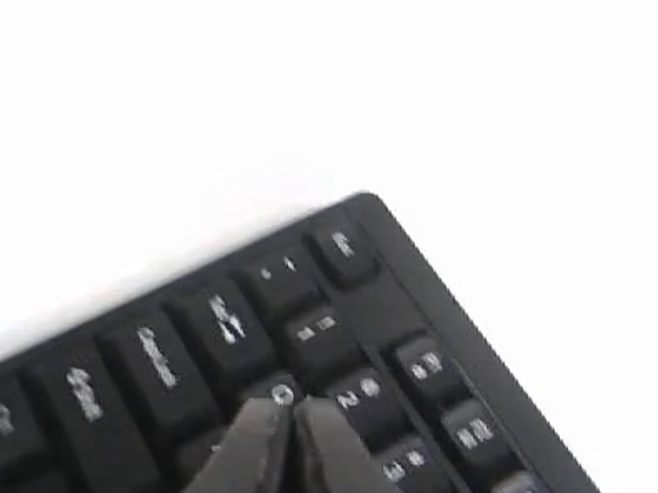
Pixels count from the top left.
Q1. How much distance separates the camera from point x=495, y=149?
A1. ~273 millimeters

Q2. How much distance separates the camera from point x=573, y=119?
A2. ~285 millimeters

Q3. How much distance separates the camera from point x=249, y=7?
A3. ~288 millimeters

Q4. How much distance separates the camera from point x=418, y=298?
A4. ~215 millimeters

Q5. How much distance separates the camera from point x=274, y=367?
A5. ~198 millimeters

